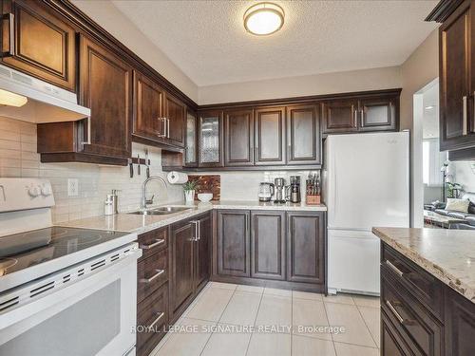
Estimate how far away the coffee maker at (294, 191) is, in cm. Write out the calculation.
Edge pixels: (293, 175), (294, 203)
Actual size ≈ 35.8 cm
Size in the image = √((294 − 293)² + (203 − 175)²) = 28 px
Focal length ≈ 240 px
Depth = focal length × actual size ÷ size in the image = 240 × 35.8 ÷ 28 = 306.9 cm
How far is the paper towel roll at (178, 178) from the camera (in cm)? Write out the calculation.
Edge pixels: (166, 177), (188, 178)
Actual size ≈ 26.1 cm
Size in the image = √((188 − 166)² + (178 − 177)²) = 22 px
Depth = focal length × actual size ÷ size in the image = 240 × 26.1 ÷ 22 = 284.7 cm
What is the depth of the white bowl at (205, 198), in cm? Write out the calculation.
Edge pixels: (197, 196), (213, 196)
Actual size ≈ 21.2 cm
Size in the image = 213 − 197 = 16 px
Depth = focal length × actual size ÷ size in the image = 240 × 21.2 ÷ 16 = 318.0 cm
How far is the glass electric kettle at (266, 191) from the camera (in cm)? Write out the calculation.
Edge pixels: (266, 181), (266, 202)
Actual size ≈ 26.7 cm
Size in the image = 202 − 181 = 21 px
Depth = focal length × actual size ÷ size in the image = 240 × 26.7 ÷ 21 = 305.1 cm
